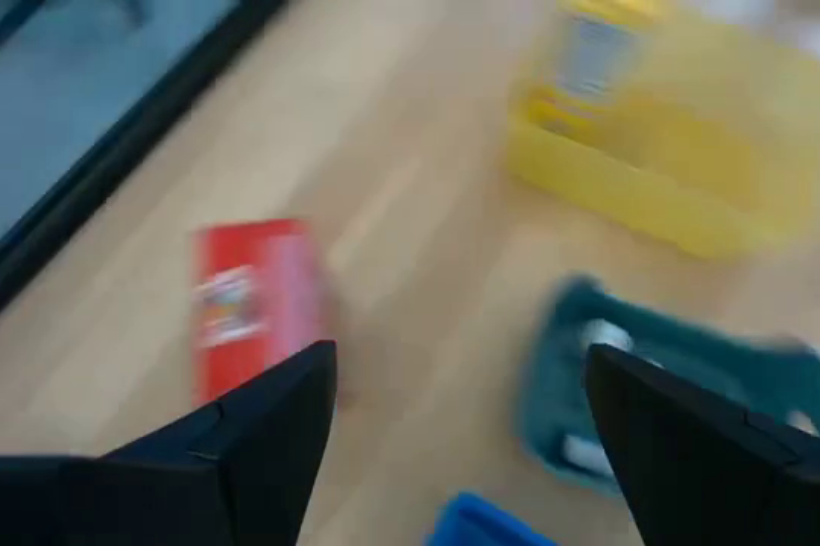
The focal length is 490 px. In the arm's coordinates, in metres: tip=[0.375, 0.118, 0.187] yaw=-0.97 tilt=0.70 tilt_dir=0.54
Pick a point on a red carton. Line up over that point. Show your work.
Red carton: at (252, 304)
Going straight down, the gripper lands at: (416, 421)
Offset right in the image: about -0.068 m
Offset up in the image: about 0.034 m
Image right, in the arm's axes = (cos(yaw), sin(yaw)) = (cos(-0.97), sin(-0.97)) = (0.565, -0.825)
Image up, in the arm's axes = (-sin(yaw), cos(yaw)) = (0.825, 0.565)
Move = offset right * image right + offset up * image up = -0.068 * (0.565, -0.825) + 0.034 * (0.825, 0.565) = (-0.010, 0.075) m
Goal = tip + move = (0.375, 0.118) + (-0.010, 0.075) = (0.365, 0.193) m
Length of the move = sqrt((-0.010)^2 + 0.075^2) = 0.076 m
Already lined up (within 0.02 m)? 0.076 >= 0.02, so no
